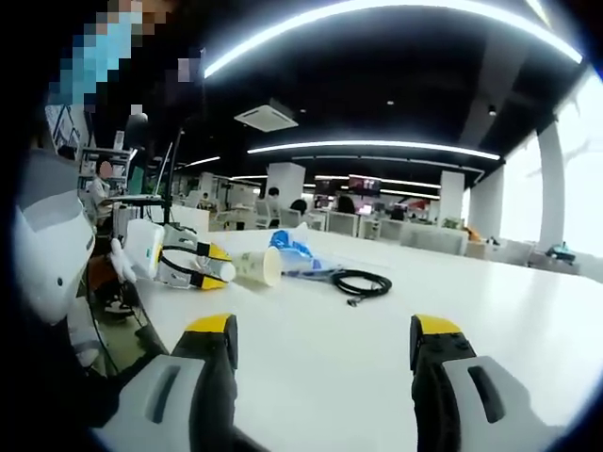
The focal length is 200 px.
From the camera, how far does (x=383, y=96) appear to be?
8.831ft

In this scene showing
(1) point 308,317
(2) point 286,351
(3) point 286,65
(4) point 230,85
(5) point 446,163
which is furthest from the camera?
(5) point 446,163

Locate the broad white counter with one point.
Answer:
[490, 311]

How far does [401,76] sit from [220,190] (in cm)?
475.5

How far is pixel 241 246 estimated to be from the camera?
2.195ft

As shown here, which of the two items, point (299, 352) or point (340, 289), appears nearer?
point (299, 352)

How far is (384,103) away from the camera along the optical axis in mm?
2876

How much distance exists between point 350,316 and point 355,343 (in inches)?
2.73

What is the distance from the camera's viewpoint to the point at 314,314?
0.938 ft

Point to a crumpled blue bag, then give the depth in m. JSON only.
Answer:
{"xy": [290, 250], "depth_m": 0.429}

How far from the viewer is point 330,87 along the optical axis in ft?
8.738

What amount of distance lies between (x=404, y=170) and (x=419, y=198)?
0.819m

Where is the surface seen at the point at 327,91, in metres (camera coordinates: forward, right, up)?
(2.807, 0.153, 2.305)

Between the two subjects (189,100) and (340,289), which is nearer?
(340,289)

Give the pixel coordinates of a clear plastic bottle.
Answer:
(224, 271)

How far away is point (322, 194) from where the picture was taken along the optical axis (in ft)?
15.326

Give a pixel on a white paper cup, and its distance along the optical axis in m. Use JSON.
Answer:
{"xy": [258, 266], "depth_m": 0.346}

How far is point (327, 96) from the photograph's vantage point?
2943mm

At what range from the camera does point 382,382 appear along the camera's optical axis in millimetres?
148

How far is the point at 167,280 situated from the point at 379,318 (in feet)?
1.135

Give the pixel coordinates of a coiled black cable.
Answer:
(363,282)

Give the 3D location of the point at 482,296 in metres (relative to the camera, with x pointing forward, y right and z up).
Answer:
(0.365, 0.423, -0.173)
